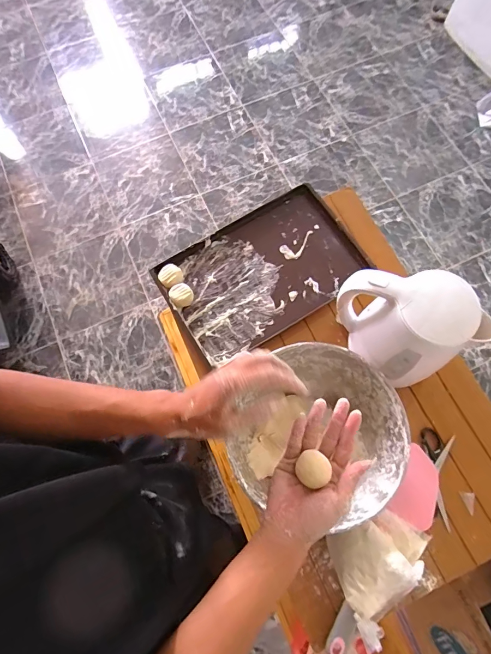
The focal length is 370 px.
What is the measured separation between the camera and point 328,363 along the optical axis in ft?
1.986

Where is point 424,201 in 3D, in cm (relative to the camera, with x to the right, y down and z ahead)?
(77.5, -54.4, 159.6)

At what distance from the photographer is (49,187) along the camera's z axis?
1665 millimetres

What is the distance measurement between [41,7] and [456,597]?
300.3 cm

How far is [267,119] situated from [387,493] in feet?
5.714

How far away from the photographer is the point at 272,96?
1785mm

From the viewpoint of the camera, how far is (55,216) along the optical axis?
162.3 cm

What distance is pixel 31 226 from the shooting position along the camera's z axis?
159.3 cm

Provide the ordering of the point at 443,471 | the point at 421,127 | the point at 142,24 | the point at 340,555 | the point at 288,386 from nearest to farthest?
the point at 288,386 → the point at 340,555 → the point at 443,471 → the point at 421,127 → the point at 142,24

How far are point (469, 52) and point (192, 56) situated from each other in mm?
1424

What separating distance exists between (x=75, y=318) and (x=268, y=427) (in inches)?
47.19

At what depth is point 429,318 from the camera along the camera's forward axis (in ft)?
1.524

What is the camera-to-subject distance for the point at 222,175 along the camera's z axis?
5.475ft

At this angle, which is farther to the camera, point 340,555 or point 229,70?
point 229,70

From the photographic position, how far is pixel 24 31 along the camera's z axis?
1.928m

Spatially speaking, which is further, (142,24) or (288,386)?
(142,24)

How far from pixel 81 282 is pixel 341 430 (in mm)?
1410

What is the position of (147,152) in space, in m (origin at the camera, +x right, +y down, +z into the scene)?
(-0.461, -0.815, 1.725)

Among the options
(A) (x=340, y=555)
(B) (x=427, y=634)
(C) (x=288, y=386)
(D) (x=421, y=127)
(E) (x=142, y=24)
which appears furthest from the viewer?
(E) (x=142, y=24)

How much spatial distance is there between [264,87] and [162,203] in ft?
2.607

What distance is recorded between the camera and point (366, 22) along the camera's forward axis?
6.346 feet

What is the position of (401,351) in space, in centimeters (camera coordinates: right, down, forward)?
(21.3, 3.3, 50.2)

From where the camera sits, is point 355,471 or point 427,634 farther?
point 427,634
